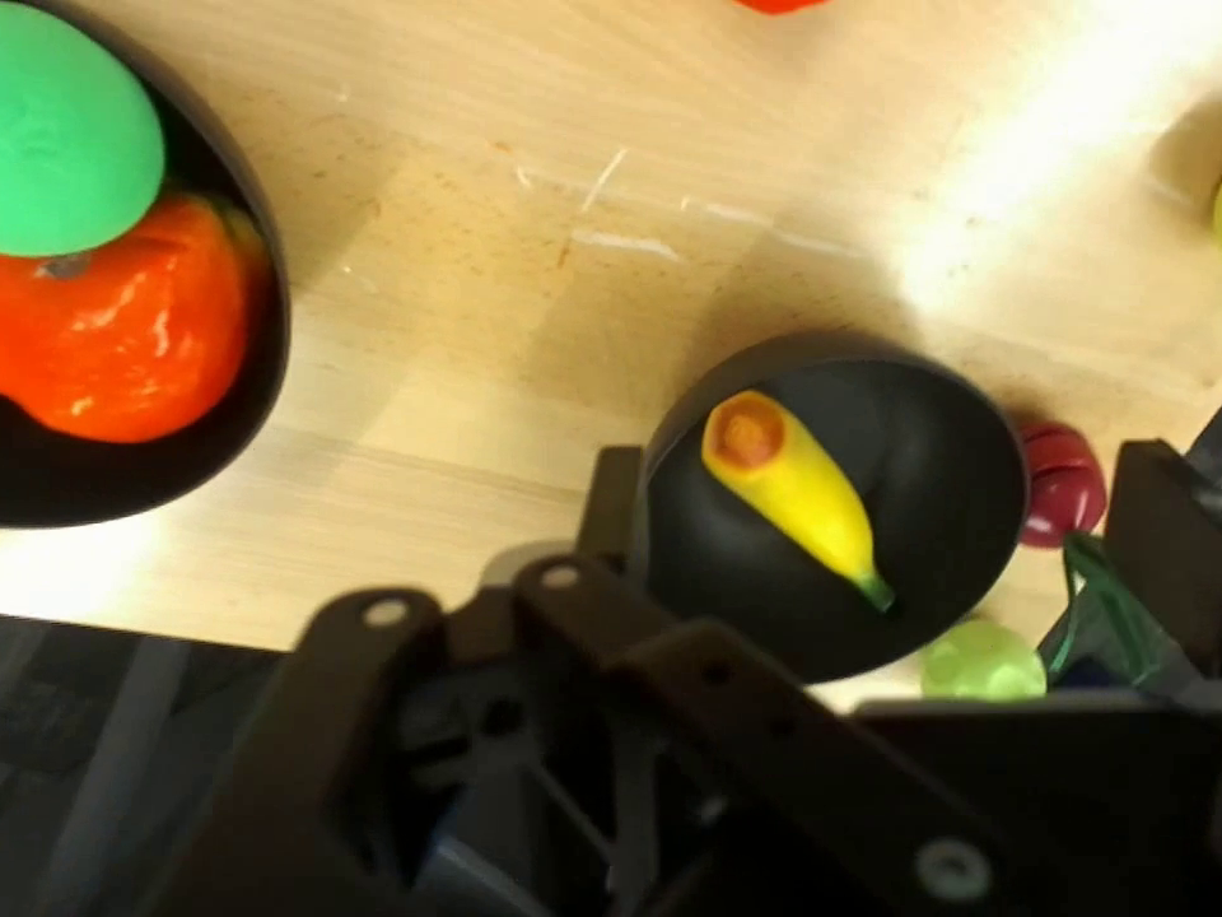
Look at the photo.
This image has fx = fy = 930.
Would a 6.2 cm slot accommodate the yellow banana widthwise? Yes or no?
Yes.
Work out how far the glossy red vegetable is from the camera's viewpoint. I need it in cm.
26.6 cm.
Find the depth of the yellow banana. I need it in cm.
36.4 cm.
